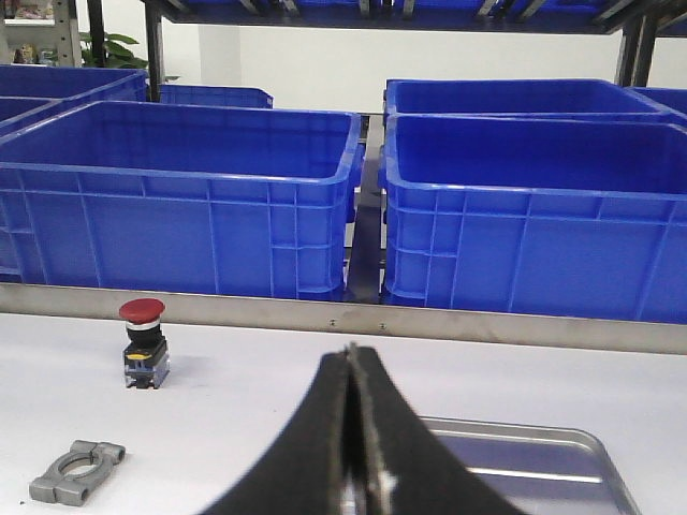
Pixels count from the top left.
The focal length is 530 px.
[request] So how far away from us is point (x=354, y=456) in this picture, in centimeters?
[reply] approximately 9 centimeters
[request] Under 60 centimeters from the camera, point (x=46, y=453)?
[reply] yes
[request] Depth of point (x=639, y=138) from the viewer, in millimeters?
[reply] approximately 780 millimeters
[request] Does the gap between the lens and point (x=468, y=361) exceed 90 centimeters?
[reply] no
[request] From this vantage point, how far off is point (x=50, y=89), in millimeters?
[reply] approximately 1155 millimeters
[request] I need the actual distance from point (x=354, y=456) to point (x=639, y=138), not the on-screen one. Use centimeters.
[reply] approximately 84 centimeters
